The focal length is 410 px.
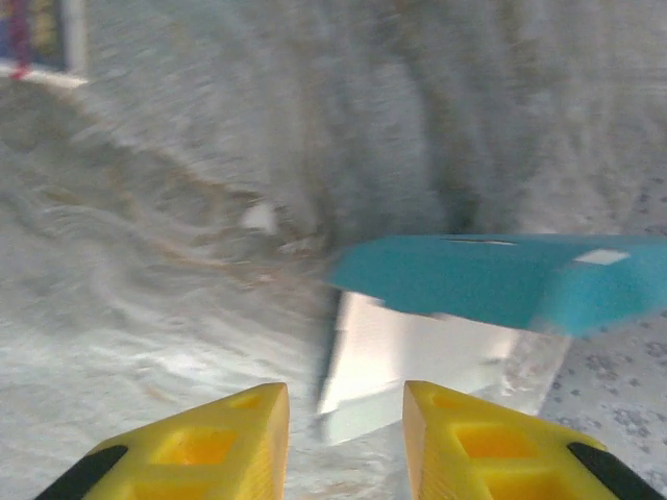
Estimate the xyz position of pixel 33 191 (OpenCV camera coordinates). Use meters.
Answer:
(-0.122, -0.024, 0.162)

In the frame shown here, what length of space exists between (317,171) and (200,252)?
82mm

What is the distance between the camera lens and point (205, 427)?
7.0 centimetres

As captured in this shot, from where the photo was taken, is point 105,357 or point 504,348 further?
point 504,348

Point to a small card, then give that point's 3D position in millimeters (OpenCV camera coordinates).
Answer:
(36, 36), at (-100, -71, 134)

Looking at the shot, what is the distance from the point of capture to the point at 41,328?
0.587ft

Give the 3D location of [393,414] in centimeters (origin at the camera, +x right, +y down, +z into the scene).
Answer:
(5.1, 15.1, 37.7)

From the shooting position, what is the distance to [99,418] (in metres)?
0.208

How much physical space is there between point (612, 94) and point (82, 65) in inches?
19.91

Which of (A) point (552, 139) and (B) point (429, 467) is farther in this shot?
(A) point (552, 139)

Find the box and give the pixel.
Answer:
[479,281]

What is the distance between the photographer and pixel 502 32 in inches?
11.94

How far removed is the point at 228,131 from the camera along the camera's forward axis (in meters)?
0.202

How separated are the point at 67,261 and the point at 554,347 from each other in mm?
607

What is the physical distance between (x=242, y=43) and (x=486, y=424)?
0.630 ft

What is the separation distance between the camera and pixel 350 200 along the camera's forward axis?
0.265m

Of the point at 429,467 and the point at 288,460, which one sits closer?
the point at 429,467

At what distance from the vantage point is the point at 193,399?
0.785 ft

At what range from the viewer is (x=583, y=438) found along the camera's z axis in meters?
0.063
